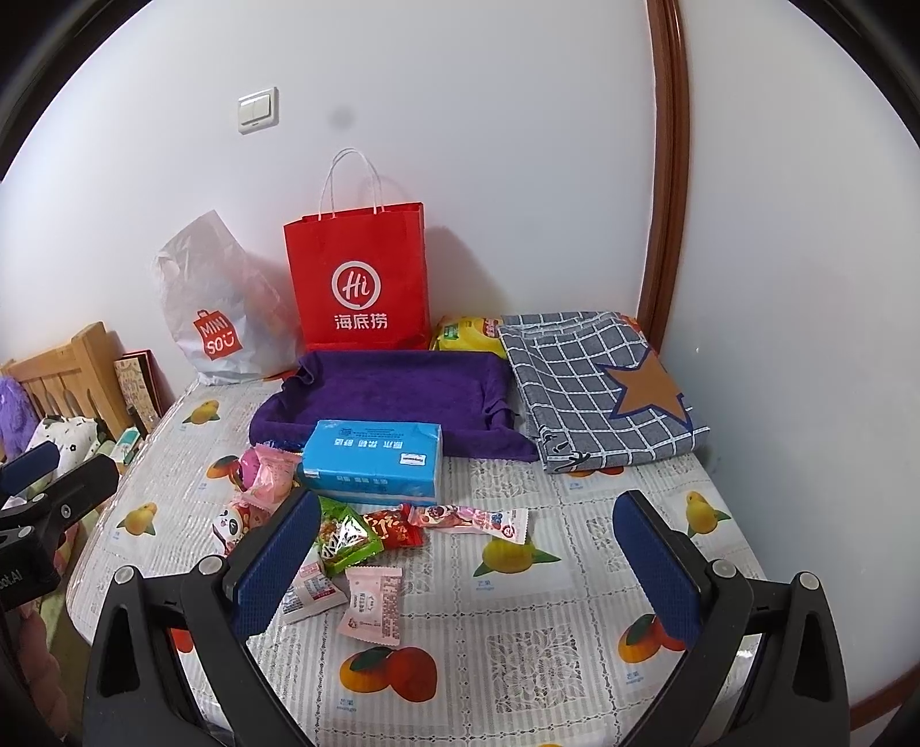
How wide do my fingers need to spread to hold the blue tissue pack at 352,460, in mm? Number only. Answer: 93
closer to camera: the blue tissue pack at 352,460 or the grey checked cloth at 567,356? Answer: blue tissue pack
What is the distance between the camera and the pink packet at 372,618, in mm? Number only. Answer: 251
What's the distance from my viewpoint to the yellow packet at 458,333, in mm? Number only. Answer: 629
